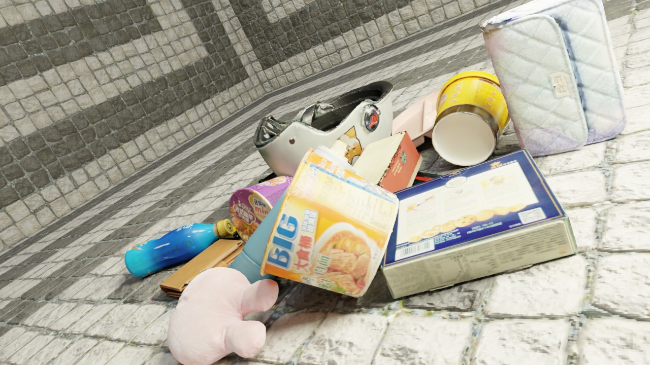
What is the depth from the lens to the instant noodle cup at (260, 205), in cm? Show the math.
Opposite edges: (290, 176), (241, 239)
Physical span across the line of sight ≈ 13.3 cm
Span in the image = √((290 − 241)² + (239 − 176)²) = 80 px
Focal length ≈ 470 px
Distance from the camera = focal length × physical span ÷ span in the image = 470 × 13.3 ÷ 80 = 78.1 cm
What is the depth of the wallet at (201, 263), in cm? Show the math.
Opposite edges: (165, 294), (240, 240)
Physical span across the line of sight ≈ 15.2 cm
Span in the image = √((240 − 165)² + (294 − 240)²) = 92 px
Distance from the camera = focal length × physical span ÷ span in the image = 470 × 15.2 ÷ 92 = 77.7 cm
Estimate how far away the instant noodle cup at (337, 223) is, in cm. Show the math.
Opposite edges: (352, 171), (308, 285)
Physical span across the line of sight ≈ 13.5 cm
Span in the image = √((352 − 308)² + (285 − 171)²) = 122 px
Distance from the camera = focal length × physical span ÷ span in the image = 470 × 13.5 ÷ 122 = 52.0 cm
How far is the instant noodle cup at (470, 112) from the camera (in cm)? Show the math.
Opposite edges: (468, 70), (468, 166)
Physical span across the line of sight ≈ 14.7 cm
Span in the image = 166 − 70 = 96 px
Distance from the camera = focal length × physical span ÷ span in the image = 470 × 14.7 ÷ 96 = 72.0 cm
